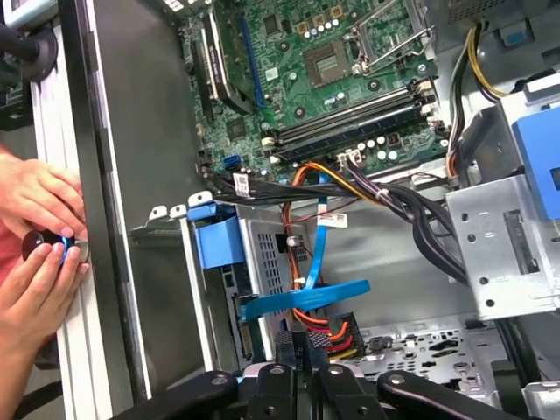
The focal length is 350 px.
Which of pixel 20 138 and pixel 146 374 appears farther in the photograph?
pixel 20 138

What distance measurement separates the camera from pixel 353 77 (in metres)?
0.33

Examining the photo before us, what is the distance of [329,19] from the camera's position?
346mm

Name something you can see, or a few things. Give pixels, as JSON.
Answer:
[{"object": "flat blue cable", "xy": [306, 298]}]

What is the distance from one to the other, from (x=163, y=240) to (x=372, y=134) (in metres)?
0.21

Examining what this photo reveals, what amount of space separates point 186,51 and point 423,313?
38.5 cm

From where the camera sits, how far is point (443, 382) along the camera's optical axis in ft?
0.65

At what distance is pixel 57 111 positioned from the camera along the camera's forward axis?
1.680 ft

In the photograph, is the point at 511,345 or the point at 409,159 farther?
the point at 409,159

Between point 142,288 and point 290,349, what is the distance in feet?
0.51

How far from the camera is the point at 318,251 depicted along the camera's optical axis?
0.28 metres

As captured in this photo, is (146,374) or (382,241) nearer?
(146,374)

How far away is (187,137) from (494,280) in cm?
31.4

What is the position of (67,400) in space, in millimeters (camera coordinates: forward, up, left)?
(469, -254, 288)

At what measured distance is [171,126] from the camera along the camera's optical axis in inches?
13.58

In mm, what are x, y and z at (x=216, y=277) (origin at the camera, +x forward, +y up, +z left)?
(219, -40, 39)

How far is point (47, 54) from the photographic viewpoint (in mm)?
515

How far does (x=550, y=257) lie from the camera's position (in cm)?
15.0
